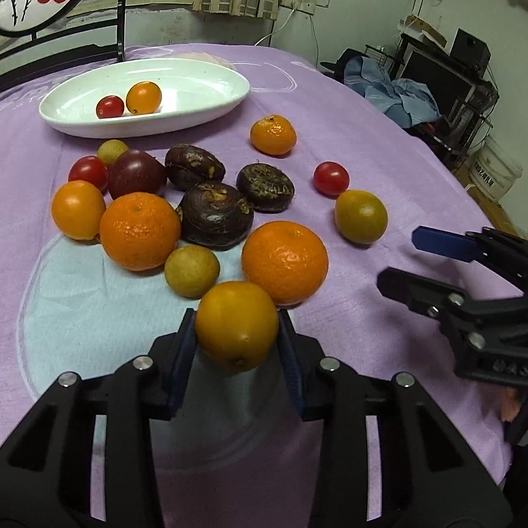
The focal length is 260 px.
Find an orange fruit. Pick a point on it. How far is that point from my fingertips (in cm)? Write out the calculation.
Where the fingertips would meet: pixel (234, 316), depth ≈ 13.1 cm
Orange fruit: pixel (285, 258), depth ≈ 11.6 cm
Forward = object depth - fingertip depth = 11.6 - 13.1 = -1.5 cm
Right of the fingertips ≈ 2.3 cm
Down from the fingertips ≈ -3.1 cm
Straight-line distance = √(forward² + right² + down²) = √((-1.5)² + 2.3² + (-3.1)²) = 4.1 cm
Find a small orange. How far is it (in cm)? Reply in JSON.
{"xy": [273, 133], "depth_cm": 21.0}
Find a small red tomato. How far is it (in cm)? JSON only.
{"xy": [331, 179], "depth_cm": 19.1}
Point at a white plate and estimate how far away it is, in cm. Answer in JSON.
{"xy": [199, 92], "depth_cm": 29.1}
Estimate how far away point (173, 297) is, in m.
0.132
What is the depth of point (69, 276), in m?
0.127
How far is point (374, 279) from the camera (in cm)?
15.6
